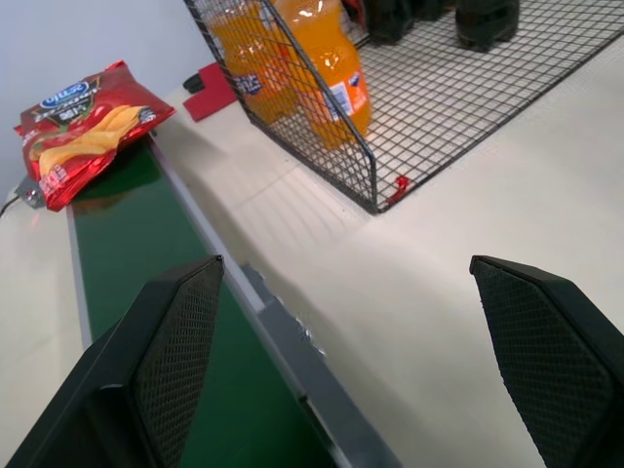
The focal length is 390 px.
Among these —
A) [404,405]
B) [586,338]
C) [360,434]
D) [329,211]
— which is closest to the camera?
[586,338]

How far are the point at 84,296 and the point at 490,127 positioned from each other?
323 mm

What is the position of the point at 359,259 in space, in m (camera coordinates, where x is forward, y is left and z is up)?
(0.276, -0.034, -0.017)

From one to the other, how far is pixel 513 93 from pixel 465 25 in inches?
3.91

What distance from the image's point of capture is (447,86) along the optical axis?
0.37 meters

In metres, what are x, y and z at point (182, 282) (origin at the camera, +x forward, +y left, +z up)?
(0.078, 0.026, -0.009)

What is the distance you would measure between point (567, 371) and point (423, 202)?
231mm

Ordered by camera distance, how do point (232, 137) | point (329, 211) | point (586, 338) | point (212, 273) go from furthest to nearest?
point (232, 137)
point (329, 211)
point (212, 273)
point (586, 338)

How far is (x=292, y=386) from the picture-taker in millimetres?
149

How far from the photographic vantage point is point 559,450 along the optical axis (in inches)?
2.69

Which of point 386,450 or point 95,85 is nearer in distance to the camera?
point 386,450

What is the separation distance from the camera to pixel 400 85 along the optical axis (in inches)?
15.84

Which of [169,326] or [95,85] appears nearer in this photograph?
[169,326]

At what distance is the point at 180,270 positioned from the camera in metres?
0.09

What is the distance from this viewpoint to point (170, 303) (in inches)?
2.77

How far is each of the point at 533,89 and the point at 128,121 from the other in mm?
363

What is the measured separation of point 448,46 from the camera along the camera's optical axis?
0.42 m

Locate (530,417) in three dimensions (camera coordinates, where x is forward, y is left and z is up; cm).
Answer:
(7.8, -4.5, -3.7)

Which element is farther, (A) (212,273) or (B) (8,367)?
(B) (8,367)

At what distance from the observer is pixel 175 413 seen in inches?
2.71

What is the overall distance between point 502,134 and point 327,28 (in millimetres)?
161

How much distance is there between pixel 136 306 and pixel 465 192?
0.26 metres

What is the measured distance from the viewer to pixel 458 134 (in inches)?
12.60
